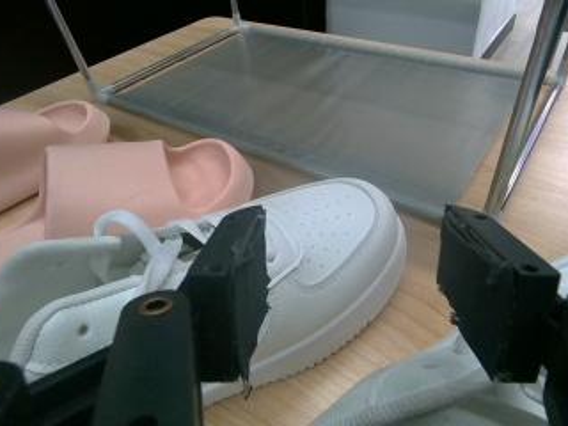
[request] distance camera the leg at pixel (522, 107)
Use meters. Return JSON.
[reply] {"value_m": 0.185}
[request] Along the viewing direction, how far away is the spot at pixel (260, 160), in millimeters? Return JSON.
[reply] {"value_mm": 363}
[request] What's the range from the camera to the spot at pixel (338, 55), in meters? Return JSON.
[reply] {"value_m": 0.502}
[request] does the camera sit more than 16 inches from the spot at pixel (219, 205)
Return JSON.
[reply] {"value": false}
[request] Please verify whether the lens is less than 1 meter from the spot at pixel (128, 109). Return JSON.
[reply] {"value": true}
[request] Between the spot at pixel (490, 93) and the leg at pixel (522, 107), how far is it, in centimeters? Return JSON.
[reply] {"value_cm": 23.5}
